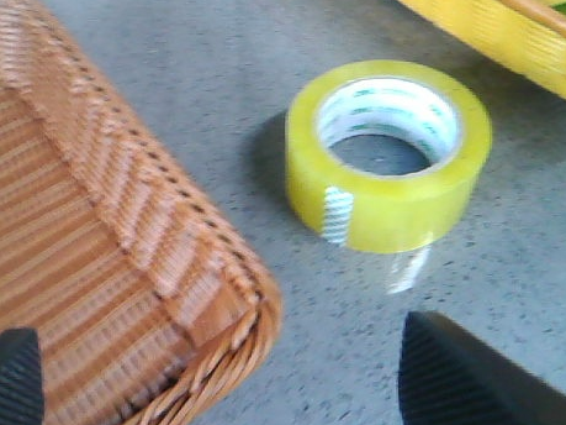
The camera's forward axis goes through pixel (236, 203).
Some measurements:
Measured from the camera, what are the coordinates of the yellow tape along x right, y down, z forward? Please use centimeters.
(6.8, 0.4, 31.6)
